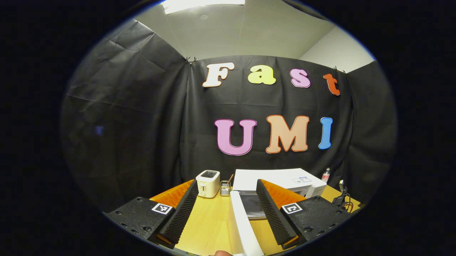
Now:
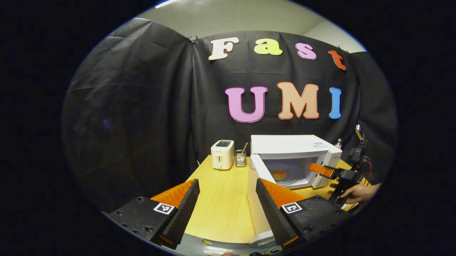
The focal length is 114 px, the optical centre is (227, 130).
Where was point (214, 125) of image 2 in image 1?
[201, 156]
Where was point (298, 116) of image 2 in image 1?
[285, 149]
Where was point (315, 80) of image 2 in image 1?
[306, 111]
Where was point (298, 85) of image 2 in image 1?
[287, 118]
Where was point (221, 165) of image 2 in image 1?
[205, 193]
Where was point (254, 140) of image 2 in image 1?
[237, 174]
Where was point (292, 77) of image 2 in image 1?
[283, 109]
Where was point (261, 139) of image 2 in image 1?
[245, 173]
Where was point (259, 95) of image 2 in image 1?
[247, 129]
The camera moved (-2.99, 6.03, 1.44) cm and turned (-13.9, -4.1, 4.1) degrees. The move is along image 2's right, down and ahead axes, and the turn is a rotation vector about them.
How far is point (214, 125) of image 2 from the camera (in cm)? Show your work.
In image 1: (201, 156)
Lens distortion: small
With the camera's turn undone = (201, 156) rotated by (13.9, 4.1, -4.1) degrees = (211, 129)
Shift in y = 129 - 125 = 4 px, too small to triangulate
Estimated depth ≈ 89.3 cm
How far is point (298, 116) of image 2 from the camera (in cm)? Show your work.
In image 1: (285, 149)
Lens distortion: too large to triangulate
Estimated depth ≈ 71.3 cm
